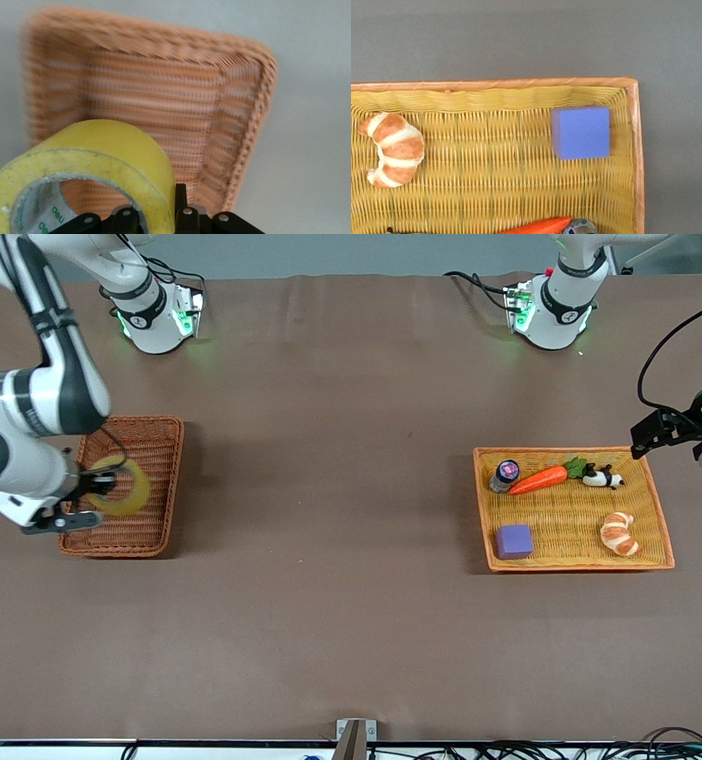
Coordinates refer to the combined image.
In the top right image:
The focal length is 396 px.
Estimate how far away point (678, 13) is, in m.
0.530
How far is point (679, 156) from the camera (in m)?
0.554
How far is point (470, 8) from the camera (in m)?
0.527
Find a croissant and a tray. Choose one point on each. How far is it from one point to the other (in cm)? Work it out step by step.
Croissant: at (395, 149), depth ≈ 49.4 cm
Tray: at (479, 90), depth ≈ 48.4 cm
Gap across the image ≈ 12.8 cm
Depth gap = 49.4 - 48.4 = 1.0 cm
Distance = sqrt(gap across the image^2 + depth gap^2) = sqrt(12.8^2 + 1.0^2) = 12.8 cm
